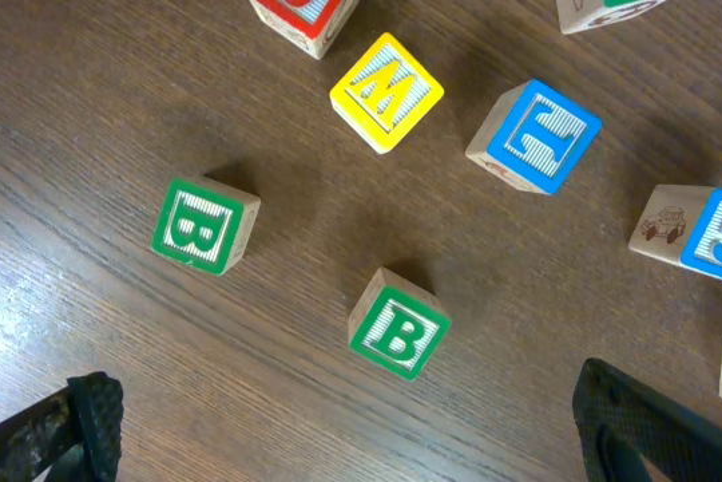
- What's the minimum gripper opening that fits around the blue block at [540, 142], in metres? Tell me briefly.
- Around 0.030 m, I'd say.
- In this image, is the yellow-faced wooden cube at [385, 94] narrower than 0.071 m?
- Yes.
